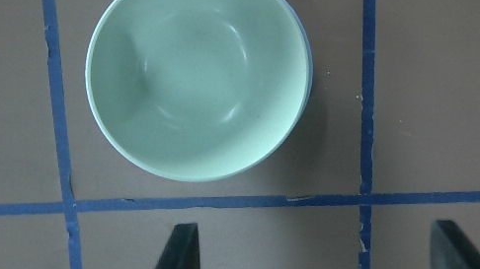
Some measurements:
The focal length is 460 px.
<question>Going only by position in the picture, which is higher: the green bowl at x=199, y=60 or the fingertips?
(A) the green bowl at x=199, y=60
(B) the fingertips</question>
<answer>(A) the green bowl at x=199, y=60</answer>
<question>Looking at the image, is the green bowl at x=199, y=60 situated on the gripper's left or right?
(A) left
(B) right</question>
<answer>(A) left</answer>
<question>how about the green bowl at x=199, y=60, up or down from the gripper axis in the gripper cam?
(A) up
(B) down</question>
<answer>(A) up</answer>
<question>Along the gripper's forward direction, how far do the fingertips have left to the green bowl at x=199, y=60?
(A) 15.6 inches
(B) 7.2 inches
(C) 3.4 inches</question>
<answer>(B) 7.2 inches</answer>
